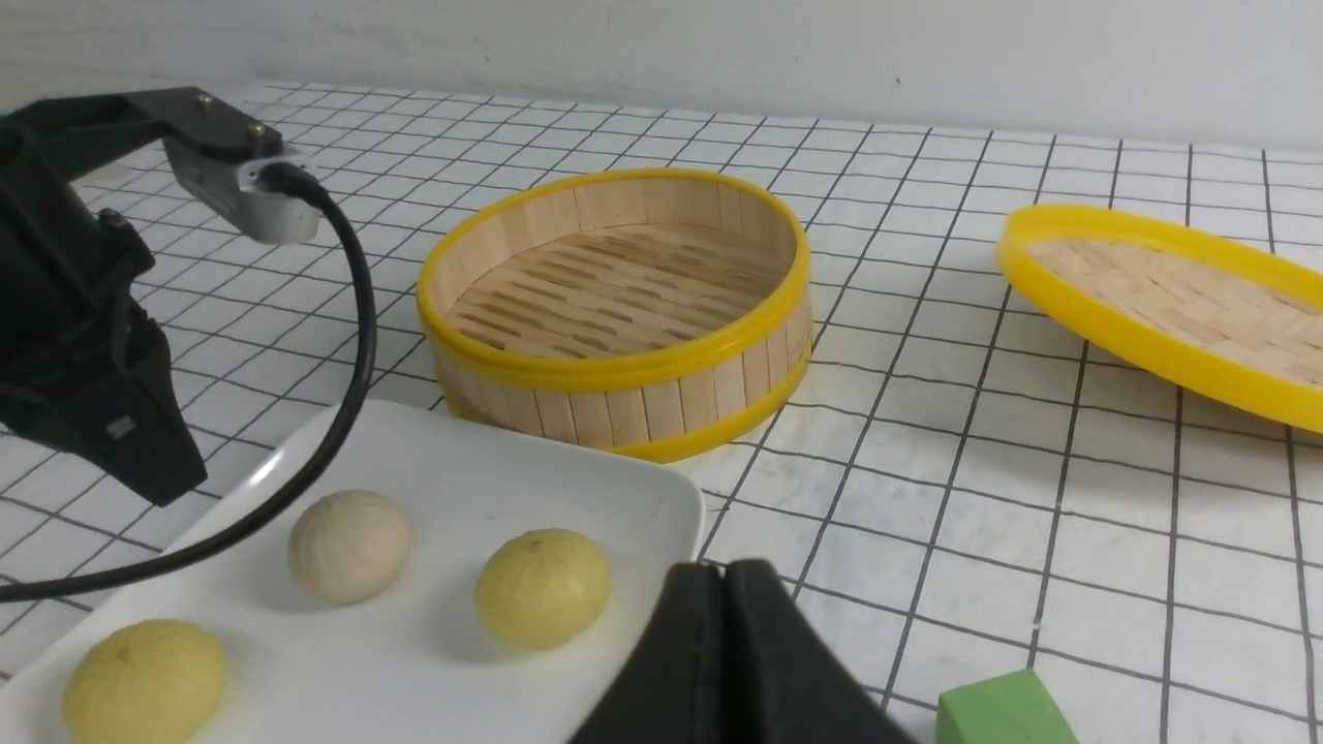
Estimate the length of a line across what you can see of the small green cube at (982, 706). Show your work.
True span ≈ 3.9 cm
Opposite edges: (937, 706), (1057, 706)
Apparent span = 1057 - 937 = 120 px
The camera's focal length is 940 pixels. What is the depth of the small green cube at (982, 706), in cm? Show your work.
Depth = focal length * true span / apparent span = 940 * 3.9 / 120 = 30.6 cm
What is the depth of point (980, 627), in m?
0.389
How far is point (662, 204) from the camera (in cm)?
61.7
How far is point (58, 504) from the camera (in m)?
0.523
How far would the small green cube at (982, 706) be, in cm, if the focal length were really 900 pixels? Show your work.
Depth = focal length * true span / apparent span = 900 * 3.9 / 120 = 29.2 cm
